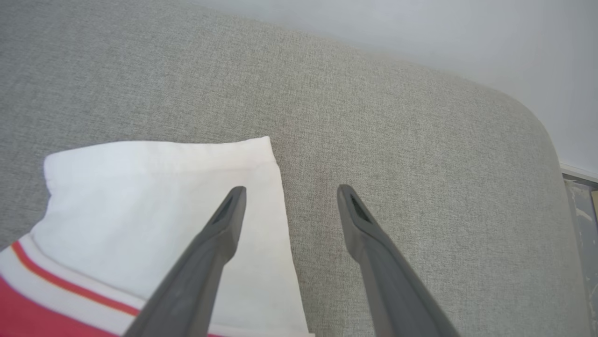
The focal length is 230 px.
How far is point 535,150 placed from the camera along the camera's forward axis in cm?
21.4

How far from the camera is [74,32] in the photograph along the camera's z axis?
15.2 cm

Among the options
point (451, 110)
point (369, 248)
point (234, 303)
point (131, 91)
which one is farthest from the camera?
point (451, 110)

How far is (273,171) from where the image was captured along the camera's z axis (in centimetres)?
14.7

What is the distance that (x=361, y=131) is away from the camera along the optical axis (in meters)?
0.17

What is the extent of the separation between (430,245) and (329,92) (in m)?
0.13

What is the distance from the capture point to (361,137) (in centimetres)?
17.0

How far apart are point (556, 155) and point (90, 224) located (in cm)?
39.2

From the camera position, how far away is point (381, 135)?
17.5 centimetres

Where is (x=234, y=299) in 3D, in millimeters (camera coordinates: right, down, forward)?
(-35, 61, 123)

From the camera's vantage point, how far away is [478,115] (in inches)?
8.21

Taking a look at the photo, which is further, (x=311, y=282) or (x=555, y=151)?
(x=555, y=151)

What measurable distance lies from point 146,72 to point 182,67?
0.02m

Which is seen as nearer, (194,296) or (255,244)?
(194,296)

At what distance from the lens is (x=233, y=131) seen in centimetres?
15.0

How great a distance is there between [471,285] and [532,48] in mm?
355

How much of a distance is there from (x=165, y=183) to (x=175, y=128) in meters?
0.04

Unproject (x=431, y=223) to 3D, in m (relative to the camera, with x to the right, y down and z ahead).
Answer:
(0.094, 0.026, 0.161)

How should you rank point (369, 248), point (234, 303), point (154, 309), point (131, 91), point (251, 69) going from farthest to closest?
point (251, 69)
point (131, 91)
point (234, 303)
point (369, 248)
point (154, 309)

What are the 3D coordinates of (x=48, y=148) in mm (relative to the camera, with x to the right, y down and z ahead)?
(-143, -22, 125)

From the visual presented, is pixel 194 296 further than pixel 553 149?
No

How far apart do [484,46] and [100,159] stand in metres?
0.45

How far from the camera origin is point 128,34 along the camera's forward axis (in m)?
0.16
